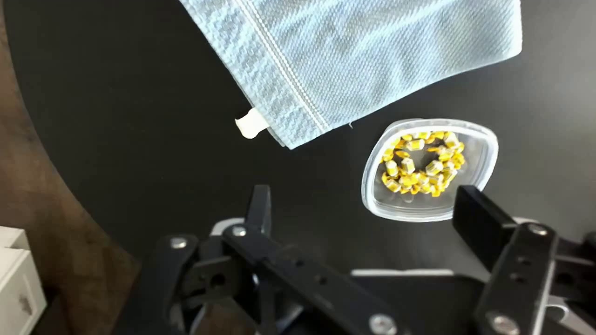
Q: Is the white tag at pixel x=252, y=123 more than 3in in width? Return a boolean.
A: false
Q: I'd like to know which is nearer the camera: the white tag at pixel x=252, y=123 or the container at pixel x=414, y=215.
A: the white tag
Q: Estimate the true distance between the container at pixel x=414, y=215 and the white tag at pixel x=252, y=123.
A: 30.6cm
